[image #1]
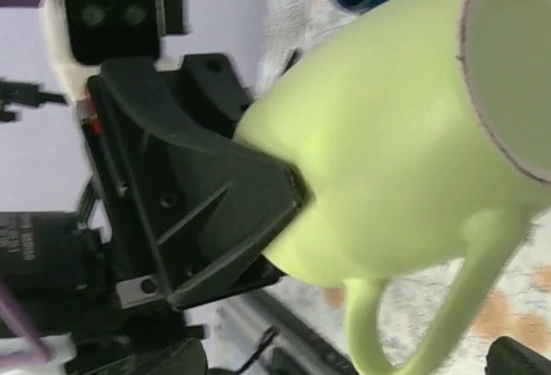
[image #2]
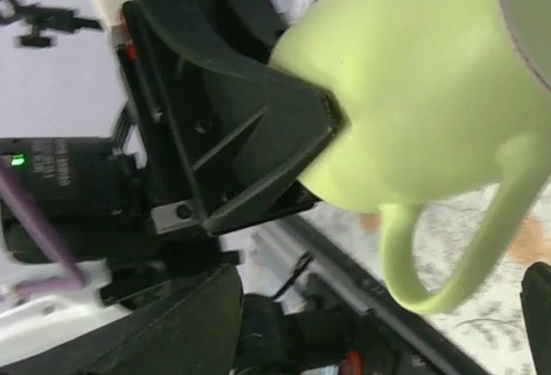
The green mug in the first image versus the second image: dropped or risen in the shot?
dropped
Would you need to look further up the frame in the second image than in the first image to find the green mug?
yes
